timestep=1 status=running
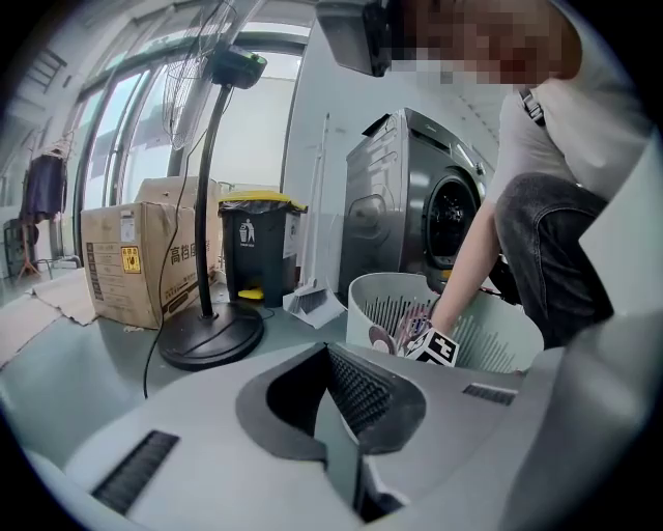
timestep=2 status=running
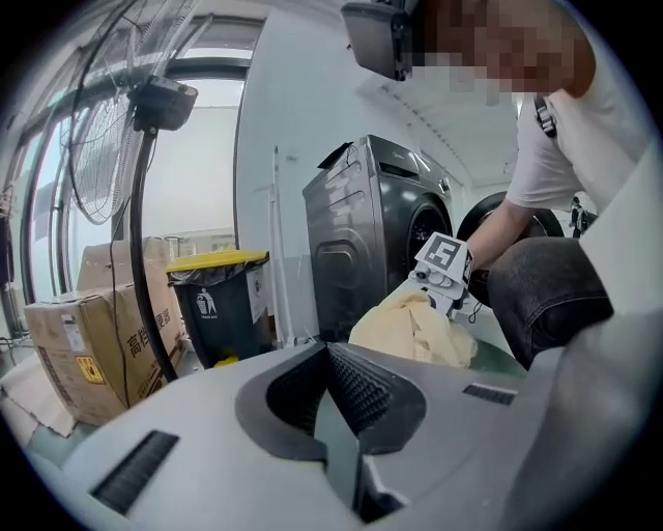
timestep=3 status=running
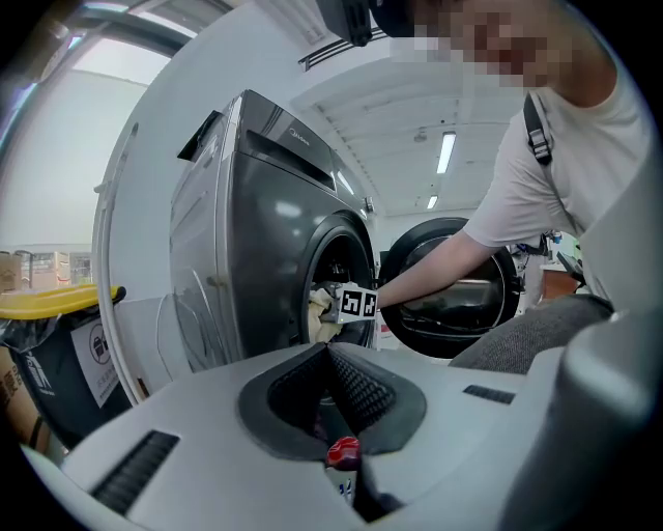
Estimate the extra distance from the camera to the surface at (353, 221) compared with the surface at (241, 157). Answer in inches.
Around 10.2 inches deeper.
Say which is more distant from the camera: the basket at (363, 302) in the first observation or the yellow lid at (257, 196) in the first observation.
The yellow lid, I'd say.
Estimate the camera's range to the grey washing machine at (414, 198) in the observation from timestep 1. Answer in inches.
Close to 16.4 inches.
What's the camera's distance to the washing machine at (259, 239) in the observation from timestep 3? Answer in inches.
The camera is 6.5 inches from the washing machine at (259, 239) in the observation from timestep 3.
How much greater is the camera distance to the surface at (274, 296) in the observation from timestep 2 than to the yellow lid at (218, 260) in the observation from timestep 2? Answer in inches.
By about 6.1 inches.
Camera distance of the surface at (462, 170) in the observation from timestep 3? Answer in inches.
It's roughly 96.5 inches from the lens.
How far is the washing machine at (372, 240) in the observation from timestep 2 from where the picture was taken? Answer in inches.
The camera is 16.3 inches from the washing machine at (372, 240) in the observation from timestep 2.
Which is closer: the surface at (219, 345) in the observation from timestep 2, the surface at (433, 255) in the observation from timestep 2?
The surface at (433, 255) in the observation from timestep 2 sits closer.
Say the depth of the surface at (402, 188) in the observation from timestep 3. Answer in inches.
About 144.9 inches from the camera.
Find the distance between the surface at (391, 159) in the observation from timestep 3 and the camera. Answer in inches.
Around 99.8 inches.
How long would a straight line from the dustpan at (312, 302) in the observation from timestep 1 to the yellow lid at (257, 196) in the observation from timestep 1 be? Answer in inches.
It comes to 20.7 inches.
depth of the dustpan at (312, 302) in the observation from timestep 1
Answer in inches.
It's 28.6 inches away.
